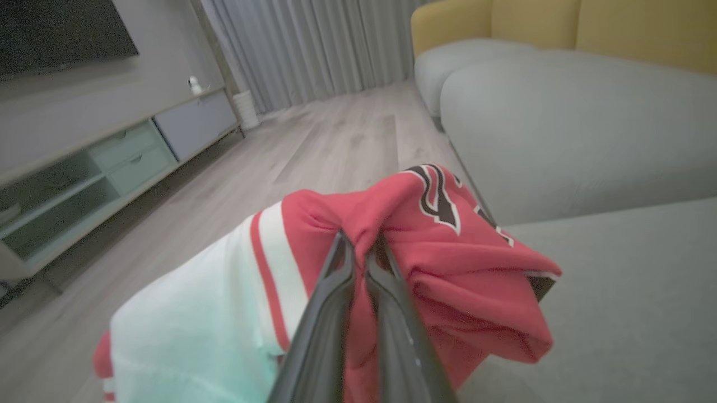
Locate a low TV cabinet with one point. column 84, row 173
